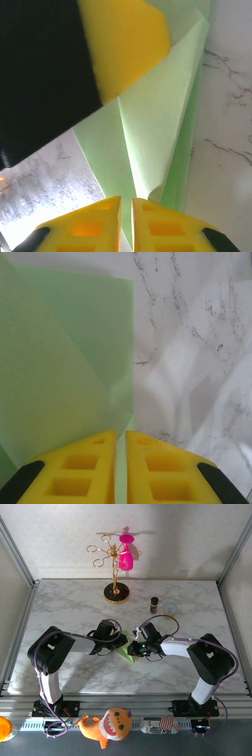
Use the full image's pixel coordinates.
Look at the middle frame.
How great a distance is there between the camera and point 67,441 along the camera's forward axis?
0.078 metres

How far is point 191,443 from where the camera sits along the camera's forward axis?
0.176 metres

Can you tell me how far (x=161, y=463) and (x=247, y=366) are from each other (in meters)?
0.271

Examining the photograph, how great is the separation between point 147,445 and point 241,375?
239 mm

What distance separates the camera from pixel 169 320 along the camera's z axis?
122 millimetres

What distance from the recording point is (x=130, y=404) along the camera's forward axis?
0.350 feet

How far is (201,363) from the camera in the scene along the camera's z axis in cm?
16.7

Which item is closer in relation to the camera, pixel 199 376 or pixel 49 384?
pixel 49 384

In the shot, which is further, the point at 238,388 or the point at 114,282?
the point at 238,388

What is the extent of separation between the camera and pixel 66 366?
7.3cm

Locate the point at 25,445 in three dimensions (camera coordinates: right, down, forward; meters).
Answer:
(-0.033, 0.022, 0.066)

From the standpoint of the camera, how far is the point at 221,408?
225mm

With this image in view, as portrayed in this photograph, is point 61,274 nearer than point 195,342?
Yes

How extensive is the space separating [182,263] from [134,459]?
117 millimetres

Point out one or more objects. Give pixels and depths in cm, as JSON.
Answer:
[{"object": "paper plane", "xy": [30, 357], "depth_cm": 6.3}]

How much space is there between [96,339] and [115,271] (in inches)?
1.20

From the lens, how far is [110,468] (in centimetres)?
6.3

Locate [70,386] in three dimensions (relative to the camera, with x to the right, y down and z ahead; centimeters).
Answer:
(-2.1, 0.3, 7.5)
